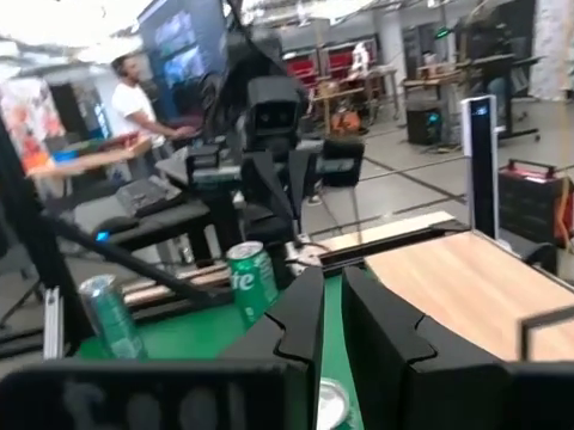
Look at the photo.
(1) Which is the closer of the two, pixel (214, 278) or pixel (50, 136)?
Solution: pixel (214, 278)
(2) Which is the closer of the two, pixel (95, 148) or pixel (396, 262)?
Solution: pixel (396, 262)
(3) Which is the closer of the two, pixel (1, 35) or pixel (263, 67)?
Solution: pixel (263, 67)
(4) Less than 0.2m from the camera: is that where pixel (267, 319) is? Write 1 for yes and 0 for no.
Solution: 1
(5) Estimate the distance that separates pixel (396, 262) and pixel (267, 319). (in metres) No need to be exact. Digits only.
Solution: 0.58
